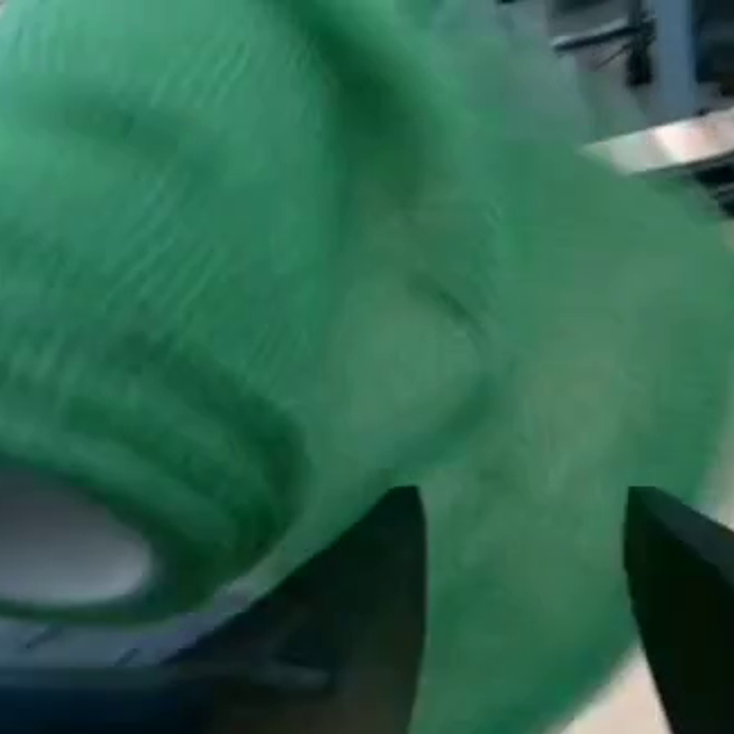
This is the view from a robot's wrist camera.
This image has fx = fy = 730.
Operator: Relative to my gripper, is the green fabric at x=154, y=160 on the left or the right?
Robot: Left
